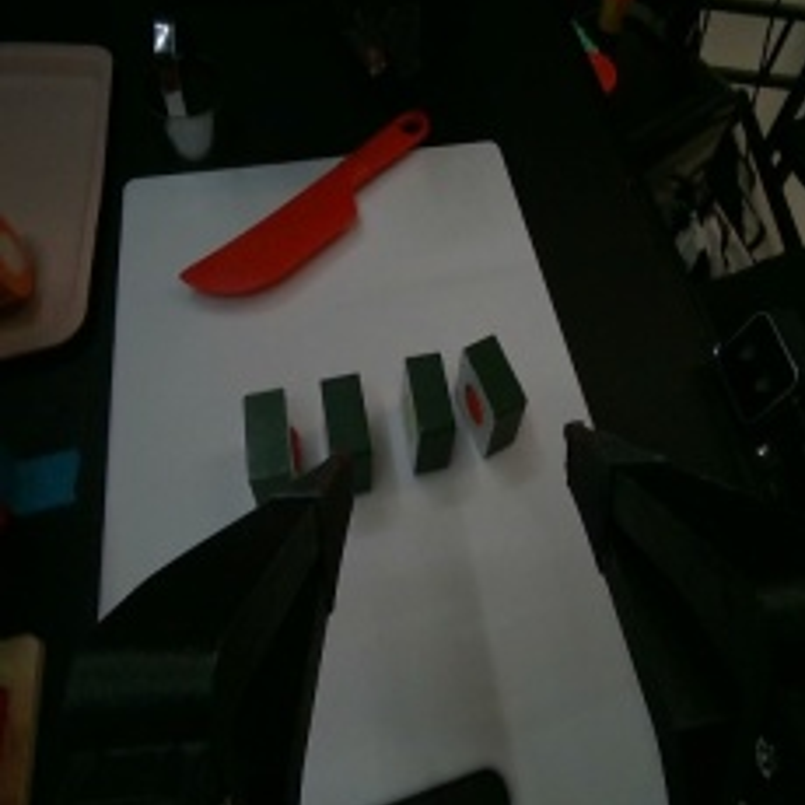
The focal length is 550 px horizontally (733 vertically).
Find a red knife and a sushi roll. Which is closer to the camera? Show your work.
Red knife: pixel (313, 211), depth ~ 37.7 cm
Sushi roll: pixel (348, 421), depth ~ 27.5 cm
Comparison: 27.5 < 37.7
Closer to the camera: sushi roll
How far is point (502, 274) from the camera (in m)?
0.382
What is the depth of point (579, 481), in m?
0.139
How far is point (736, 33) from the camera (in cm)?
186.8
